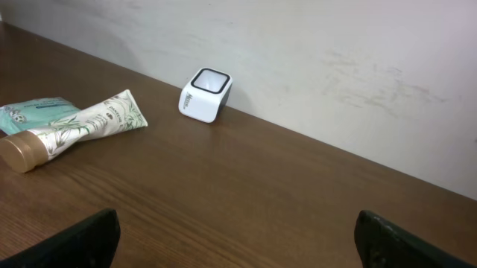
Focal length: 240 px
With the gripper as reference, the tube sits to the left.
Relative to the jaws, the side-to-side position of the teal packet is 306 mm to the left.
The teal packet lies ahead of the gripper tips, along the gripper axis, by 251 mm.
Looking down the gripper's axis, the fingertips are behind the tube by 186 mm.
